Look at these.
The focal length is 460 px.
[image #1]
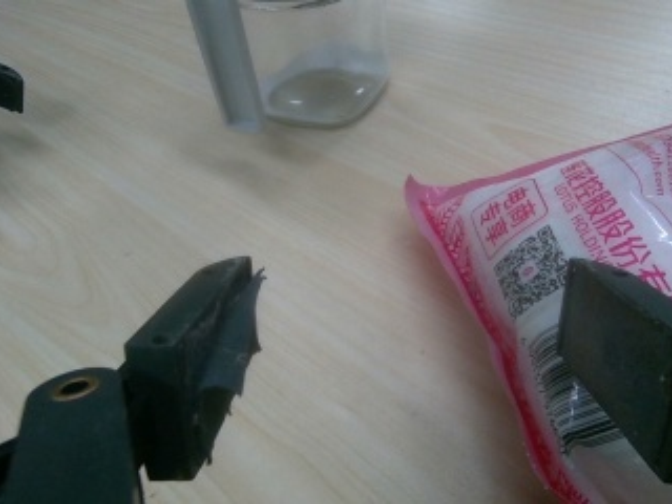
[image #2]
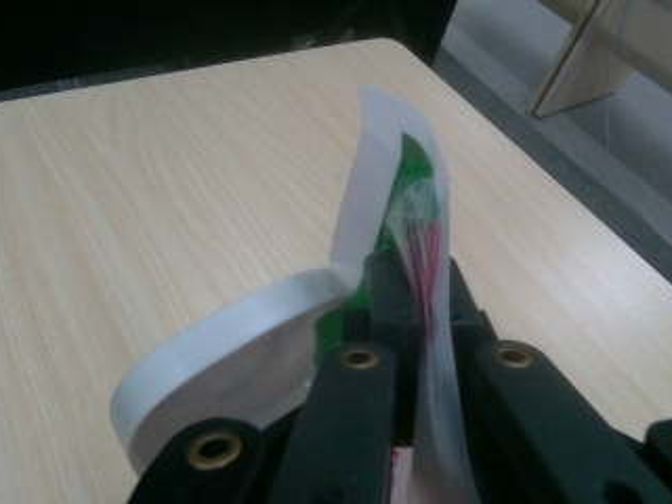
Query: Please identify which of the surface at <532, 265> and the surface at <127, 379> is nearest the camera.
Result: I'd say the surface at <127, 379>.
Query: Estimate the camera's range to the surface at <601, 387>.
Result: It's about 31.8 cm away.
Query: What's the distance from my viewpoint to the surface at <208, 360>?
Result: Roughly 10.4 cm from the viewpoint.
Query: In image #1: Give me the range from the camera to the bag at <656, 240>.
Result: I'd estimate 10.2 cm.
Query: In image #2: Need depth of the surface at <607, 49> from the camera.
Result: It's 141.6 cm away.
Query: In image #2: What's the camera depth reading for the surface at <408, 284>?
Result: I'd say 9.1 cm.
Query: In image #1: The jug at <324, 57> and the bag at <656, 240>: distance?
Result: I'd say 18.2 cm.
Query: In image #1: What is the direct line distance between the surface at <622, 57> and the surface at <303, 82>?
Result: Looks like 19.1 cm.
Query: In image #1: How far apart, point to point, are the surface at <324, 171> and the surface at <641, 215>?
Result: Somewhere around 15.2 cm.
